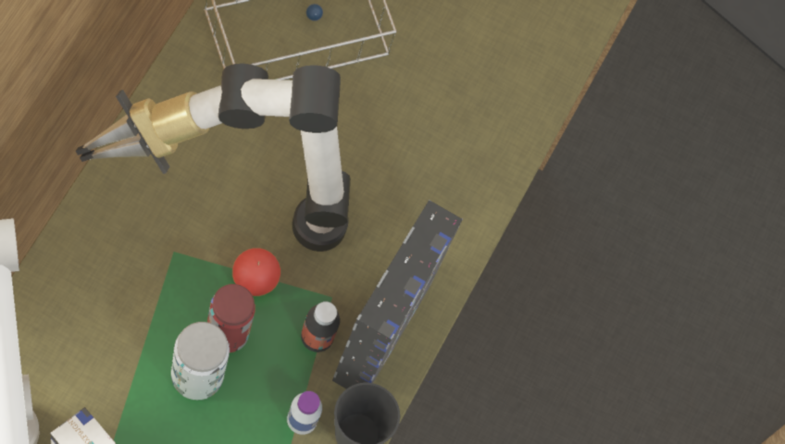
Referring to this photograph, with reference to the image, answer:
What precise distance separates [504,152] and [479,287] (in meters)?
0.964

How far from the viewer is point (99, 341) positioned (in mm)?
2768

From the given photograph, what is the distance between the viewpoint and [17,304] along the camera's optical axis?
9.090ft

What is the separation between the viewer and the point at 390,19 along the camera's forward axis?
115.46 inches

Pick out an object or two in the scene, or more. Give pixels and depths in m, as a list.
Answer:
- ball (314, 12): 2.981 m
- box (397, 296): 2.559 m

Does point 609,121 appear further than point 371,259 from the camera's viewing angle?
Yes

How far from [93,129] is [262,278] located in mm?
871

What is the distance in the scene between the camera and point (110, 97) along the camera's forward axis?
3524 millimetres

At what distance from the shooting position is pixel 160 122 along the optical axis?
2.591 meters

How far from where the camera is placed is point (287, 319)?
9.252ft

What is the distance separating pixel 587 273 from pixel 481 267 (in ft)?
3.565

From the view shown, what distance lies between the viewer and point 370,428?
2.775 m

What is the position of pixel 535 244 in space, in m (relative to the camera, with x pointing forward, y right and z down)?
(3.955, 0.289, 0.046)

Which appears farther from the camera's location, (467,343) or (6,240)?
(467,343)

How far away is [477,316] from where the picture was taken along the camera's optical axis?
152.75 inches

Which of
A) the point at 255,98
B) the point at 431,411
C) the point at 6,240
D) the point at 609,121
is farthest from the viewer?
the point at 609,121

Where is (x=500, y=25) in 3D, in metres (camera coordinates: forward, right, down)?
(3.047, 0.168, -0.306)

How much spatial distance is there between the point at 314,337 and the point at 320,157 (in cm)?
29.7
